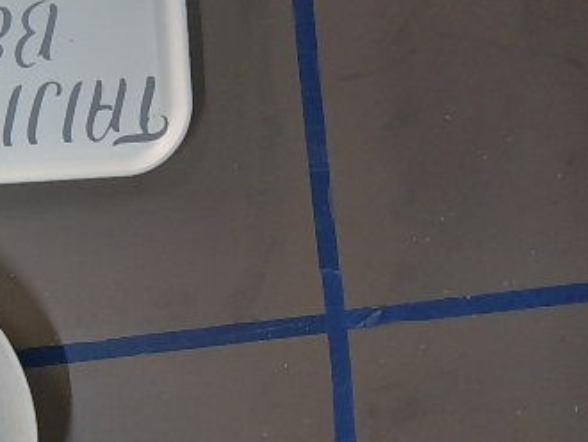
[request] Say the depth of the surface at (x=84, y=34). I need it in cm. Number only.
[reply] 39.4
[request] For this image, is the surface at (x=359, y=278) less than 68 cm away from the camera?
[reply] yes
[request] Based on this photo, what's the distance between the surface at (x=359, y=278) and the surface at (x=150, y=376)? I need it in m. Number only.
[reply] 0.115
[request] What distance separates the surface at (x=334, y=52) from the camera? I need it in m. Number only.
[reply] 0.412
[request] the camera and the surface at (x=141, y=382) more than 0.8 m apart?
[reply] no
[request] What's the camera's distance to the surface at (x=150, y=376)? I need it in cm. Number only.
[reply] 40.7
